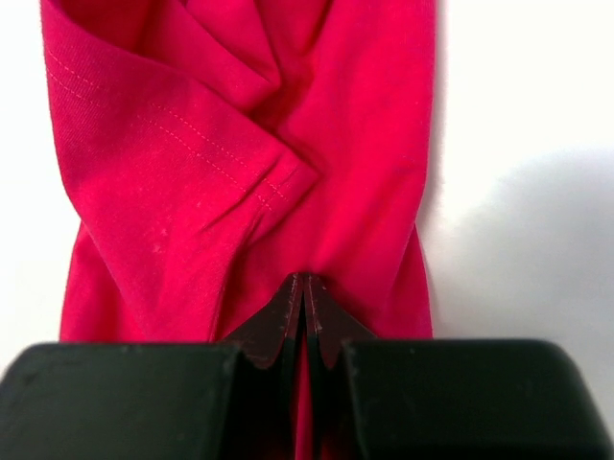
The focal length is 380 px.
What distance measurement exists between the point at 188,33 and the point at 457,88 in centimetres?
10.9

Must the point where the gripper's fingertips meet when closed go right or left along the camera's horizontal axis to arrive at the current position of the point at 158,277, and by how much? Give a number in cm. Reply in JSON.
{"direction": "left", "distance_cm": 6.3}

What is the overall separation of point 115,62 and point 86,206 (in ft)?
0.20

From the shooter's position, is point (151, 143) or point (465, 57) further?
point (151, 143)

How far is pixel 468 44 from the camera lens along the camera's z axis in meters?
0.13

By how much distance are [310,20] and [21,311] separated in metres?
0.25

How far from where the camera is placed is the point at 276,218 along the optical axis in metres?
0.15

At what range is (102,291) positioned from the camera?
0.19 m

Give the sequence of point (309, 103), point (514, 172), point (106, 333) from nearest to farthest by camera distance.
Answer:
point (514, 172), point (309, 103), point (106, 333)

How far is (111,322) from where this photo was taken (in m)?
0.19

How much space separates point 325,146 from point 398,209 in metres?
0.04

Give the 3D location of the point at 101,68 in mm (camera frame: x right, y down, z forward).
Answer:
(-79, -63, 147)

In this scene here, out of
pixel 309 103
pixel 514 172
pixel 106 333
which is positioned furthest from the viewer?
pixel 106 333

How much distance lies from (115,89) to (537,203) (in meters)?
0.16

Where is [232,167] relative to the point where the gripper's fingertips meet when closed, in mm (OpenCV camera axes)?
(-29, -45, 3)

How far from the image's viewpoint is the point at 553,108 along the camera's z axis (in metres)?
0.12

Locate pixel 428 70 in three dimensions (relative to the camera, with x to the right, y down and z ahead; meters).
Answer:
(0.043, -0.054, 0.128)

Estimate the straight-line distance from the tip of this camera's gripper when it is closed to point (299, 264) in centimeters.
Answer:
0.7

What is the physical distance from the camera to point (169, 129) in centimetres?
15.8

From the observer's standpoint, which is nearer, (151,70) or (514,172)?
(514,172)

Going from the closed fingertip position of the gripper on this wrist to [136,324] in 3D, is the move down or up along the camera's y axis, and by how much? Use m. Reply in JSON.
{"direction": "down", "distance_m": 0.025}

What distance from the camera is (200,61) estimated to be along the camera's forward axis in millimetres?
155

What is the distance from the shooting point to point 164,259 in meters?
0.16

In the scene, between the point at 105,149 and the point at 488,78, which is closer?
the point at 488,78

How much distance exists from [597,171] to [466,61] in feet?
0.18

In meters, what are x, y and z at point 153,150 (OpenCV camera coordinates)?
(-0.063, -0.033, 0.160)

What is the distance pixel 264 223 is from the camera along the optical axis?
149 mm
